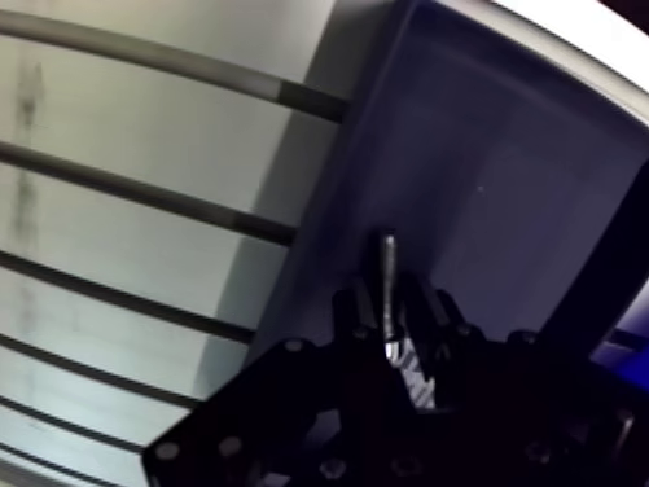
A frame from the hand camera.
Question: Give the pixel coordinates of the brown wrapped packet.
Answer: Not visible

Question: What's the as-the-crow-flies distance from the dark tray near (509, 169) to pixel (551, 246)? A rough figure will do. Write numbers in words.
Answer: Four centimetres

